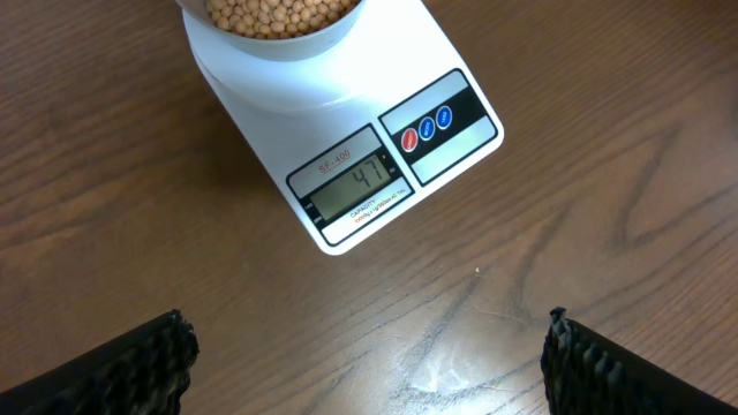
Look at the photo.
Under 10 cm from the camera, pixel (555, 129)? nope
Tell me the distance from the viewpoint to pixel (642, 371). 6.8 cm
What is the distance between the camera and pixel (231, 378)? 24.7 cm
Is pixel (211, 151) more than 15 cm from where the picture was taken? yep
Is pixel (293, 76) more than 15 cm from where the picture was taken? yep
